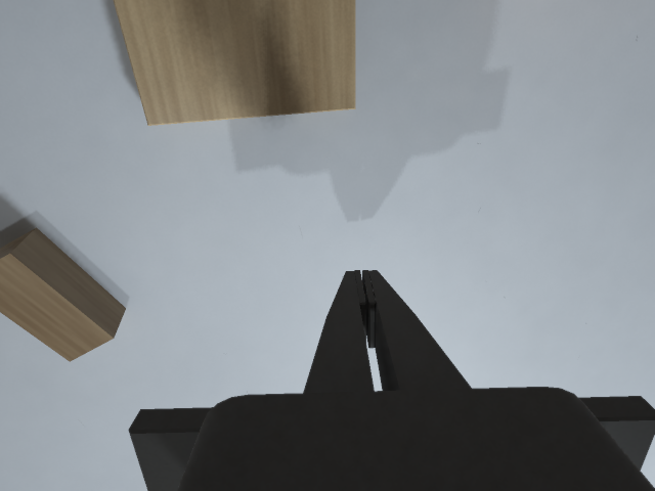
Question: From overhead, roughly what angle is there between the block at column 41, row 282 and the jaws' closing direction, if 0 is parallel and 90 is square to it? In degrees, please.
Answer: About 66°.

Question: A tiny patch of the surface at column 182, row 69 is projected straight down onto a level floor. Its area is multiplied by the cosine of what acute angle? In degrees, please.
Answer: About 0°.

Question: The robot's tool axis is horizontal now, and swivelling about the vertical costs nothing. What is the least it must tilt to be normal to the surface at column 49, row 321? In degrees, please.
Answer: About 90°.

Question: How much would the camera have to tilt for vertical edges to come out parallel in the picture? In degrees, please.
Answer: About 58°.

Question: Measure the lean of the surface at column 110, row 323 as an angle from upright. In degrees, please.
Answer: About 0°.

